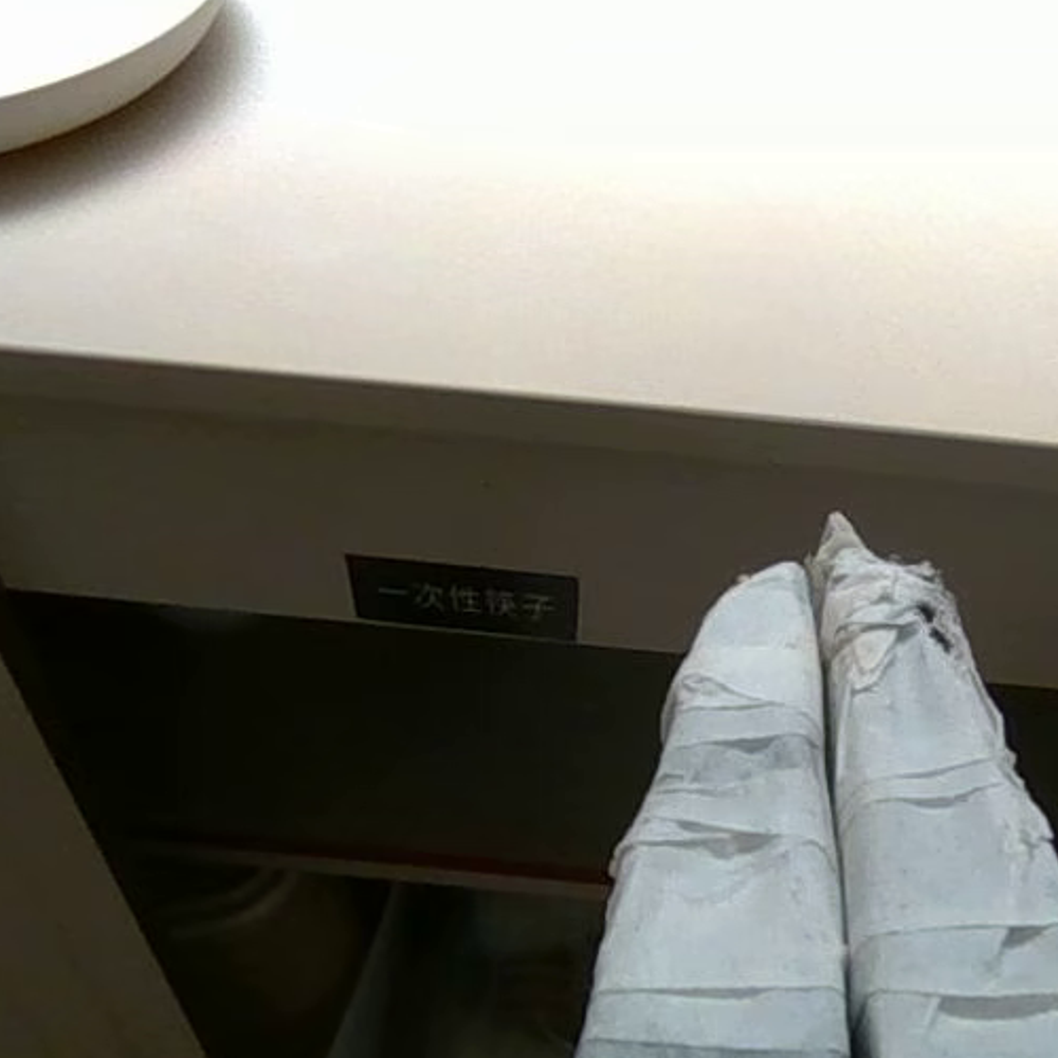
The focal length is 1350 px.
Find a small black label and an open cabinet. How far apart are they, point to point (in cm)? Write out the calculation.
Small black label: pixel (464, 595), depth ≈ 40.7 cm
Open cabinet: pixel (341, 750), depth ≈ 71.0 cm
Difference across the image ≈ 13.7 cm
Depth difference = 71.0 - 40.7 = 30.3 cm
Total distance = sqrt(difference across the image^2 + depth difference^2) = sqrt(13.7^2 + 30.3^2) = 33.3 cm
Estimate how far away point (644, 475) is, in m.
0.358
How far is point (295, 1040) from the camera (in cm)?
91.1
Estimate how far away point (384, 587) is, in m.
0.408
